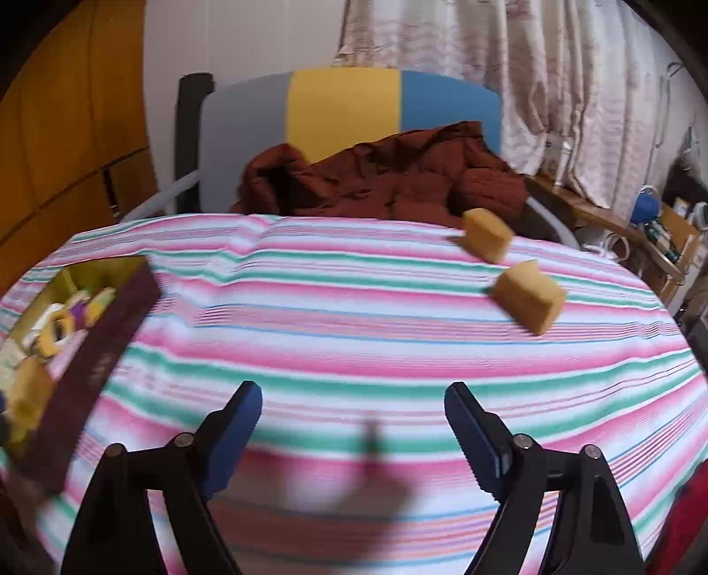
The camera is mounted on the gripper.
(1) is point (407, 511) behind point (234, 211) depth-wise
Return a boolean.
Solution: False
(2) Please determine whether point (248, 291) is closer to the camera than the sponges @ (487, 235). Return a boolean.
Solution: True
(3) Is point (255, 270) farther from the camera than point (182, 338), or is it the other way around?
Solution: Point (255, 270).
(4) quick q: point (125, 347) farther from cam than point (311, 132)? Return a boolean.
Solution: False
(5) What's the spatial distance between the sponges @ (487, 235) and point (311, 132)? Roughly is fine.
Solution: About 0.73 meters.
